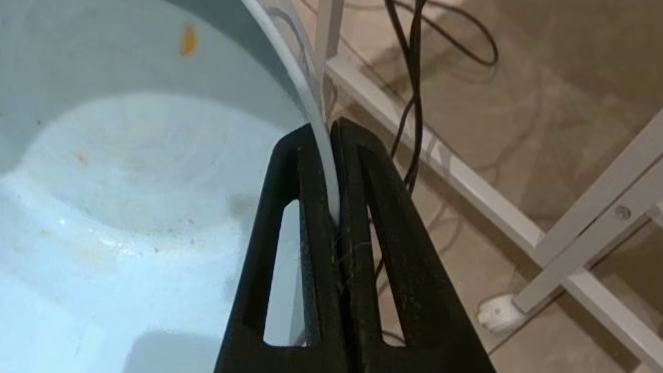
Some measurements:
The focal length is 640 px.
### Is the surface at (370, 104) further back in the scene than the surface at (530, 164)?
No.

### Work out how far the surface at (493, 331) is from the surface at (648, 103). In centimetres, please.
44.1

### Which is at less depth: the surface at (503, 250) or the surface at (525, 50)?
surface at (503, 250)

### What margin of depth does the surface at (648, 103) have over the surface at (539, 356)? In centimetres, please.
18.9

### How far do you reckon the surface at (370, 104) is from the surface at (525, 50)? In centimetres, please.
36.7

### How far are the surface at (539, 356) and the surface at (530, 164) from each other? In centimetres, please.
26.3

